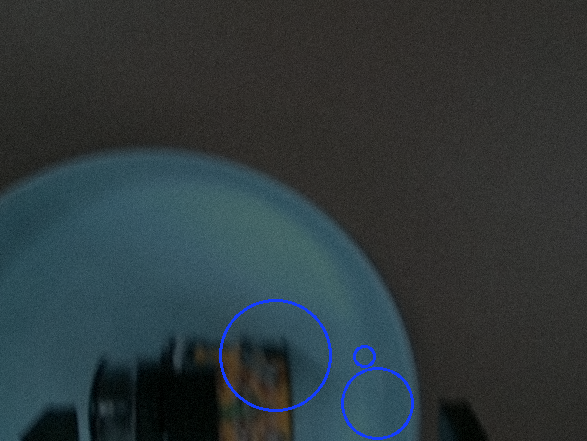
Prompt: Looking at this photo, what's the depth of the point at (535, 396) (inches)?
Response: 9.3 inches

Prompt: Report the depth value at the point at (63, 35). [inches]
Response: 8.8 inches

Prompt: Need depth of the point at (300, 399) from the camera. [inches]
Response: 9.2 inches

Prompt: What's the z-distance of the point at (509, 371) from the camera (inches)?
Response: 9.3 inches

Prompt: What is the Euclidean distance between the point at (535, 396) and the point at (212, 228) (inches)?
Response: 5.5 inches

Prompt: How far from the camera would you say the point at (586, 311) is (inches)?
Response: 9.1 inches

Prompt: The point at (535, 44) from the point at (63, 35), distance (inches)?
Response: 6.9 inches

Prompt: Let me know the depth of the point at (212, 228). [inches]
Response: 8.9 inches

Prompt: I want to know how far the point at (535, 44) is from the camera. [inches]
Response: 8.7 inches

